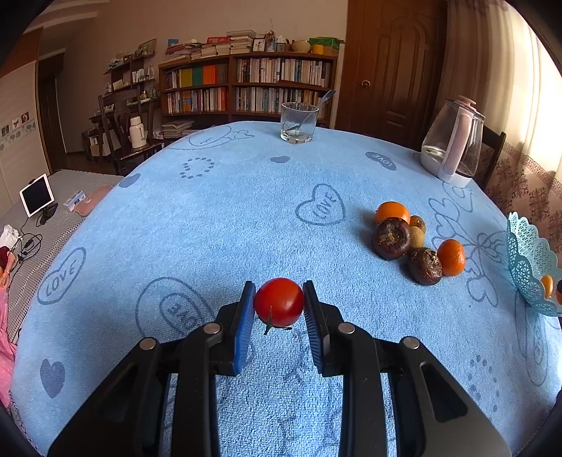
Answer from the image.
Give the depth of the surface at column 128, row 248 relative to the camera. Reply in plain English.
The surface at column 128, row 248 sits 0.174 m from the camera.

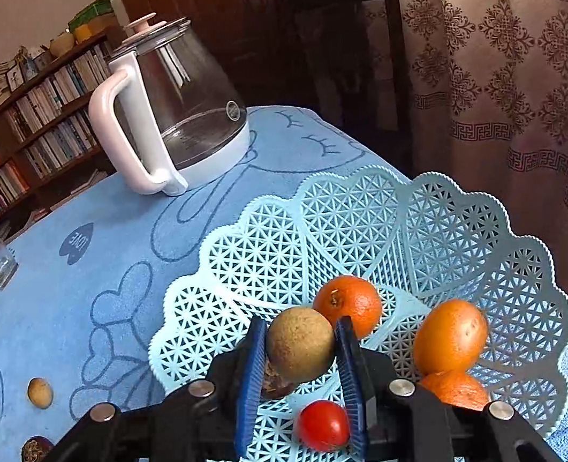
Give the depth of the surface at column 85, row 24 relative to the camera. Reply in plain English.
The surface at column 85, row 24 sits 1.099 m from the camera.

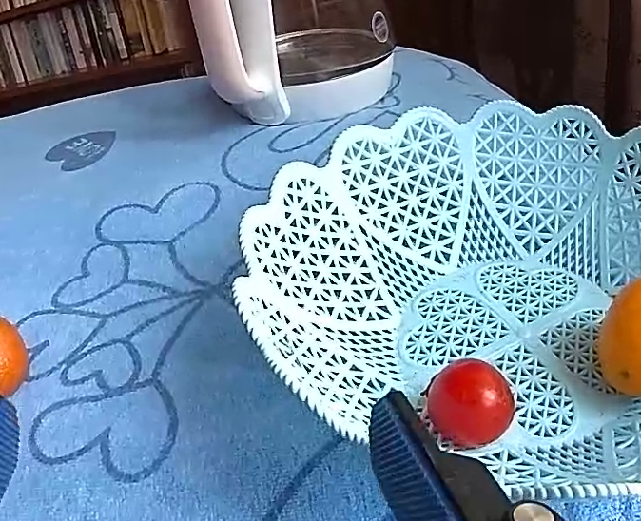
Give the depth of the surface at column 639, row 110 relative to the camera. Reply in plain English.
The surface at column 639, row 110 sits 0.959 m from the camera.

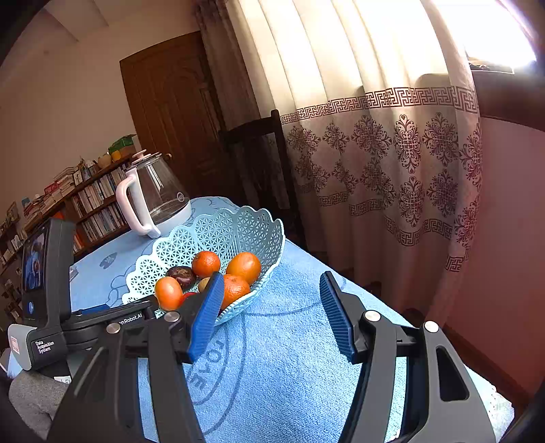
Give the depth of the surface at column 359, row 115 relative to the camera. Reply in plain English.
The surface at column 359, row 115 sits 0.617 m from the camera.

